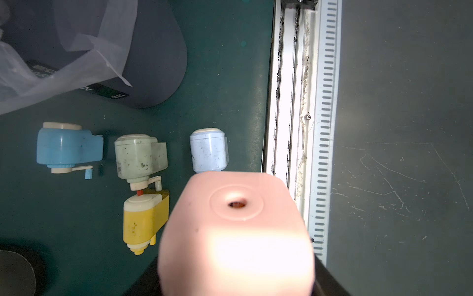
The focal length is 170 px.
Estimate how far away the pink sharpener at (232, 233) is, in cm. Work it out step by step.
Real size ≈ 5.5 cm
Opposite edges: (162, 233), (308, 233)
Size in the image = 308 - 162 = 146 px
Depth = focal length · real size / size in the image = 170 · 5.5 / 146 = 6.4 cm
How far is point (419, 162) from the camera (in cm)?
31.6
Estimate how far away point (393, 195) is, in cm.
31.8
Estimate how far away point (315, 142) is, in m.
0.33
